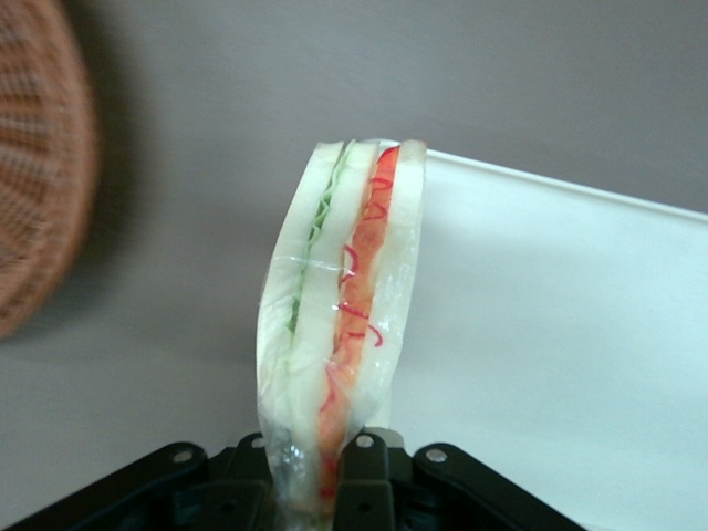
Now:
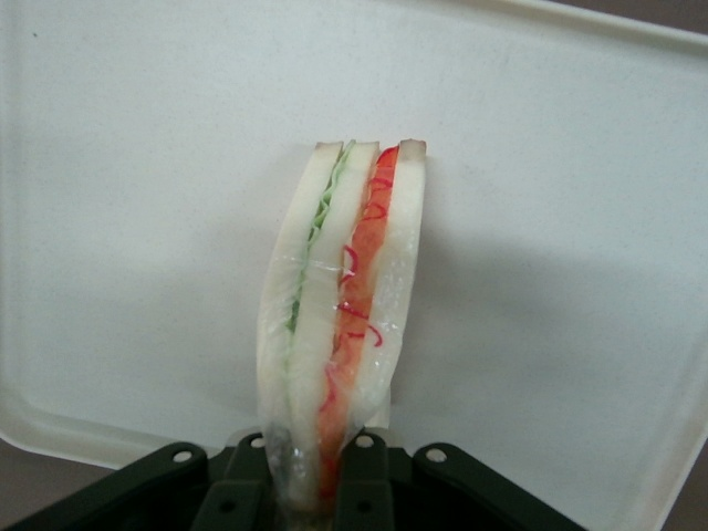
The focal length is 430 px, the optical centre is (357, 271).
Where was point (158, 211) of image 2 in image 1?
[430, 333]
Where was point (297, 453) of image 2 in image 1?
moved
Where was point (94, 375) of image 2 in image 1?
hidden
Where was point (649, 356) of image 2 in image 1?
out of view
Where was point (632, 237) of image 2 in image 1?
out of view
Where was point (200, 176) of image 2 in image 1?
[465, 311]
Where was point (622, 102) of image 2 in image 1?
out of view
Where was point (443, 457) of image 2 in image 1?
on the gripper
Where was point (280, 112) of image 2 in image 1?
[529, 272]
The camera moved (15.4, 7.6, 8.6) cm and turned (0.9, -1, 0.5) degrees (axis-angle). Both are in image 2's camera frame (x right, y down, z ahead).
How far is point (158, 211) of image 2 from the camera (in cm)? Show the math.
In image 1: (430, 333)
Lens distortion: small
Without the rotation = (430, 333) rotated by (-0.9, 1, -0.5) degrees = (439, 339)
Shift in x = 439 - 158 = 281 px
Pixels from centre = 439 - 357 = 82 px
Depth = (focal length * move right - pixels from centre * move ahead) / shift = (430 * 15.4 - 82 * 8.6) / 281 = (6622 - 705.2) / 281 = 5916.8 / 281 = 21.1 cm
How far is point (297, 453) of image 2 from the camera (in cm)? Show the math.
In image 1: it moved, so can't triangulate
Depth by eye ≈ 11.7 cm
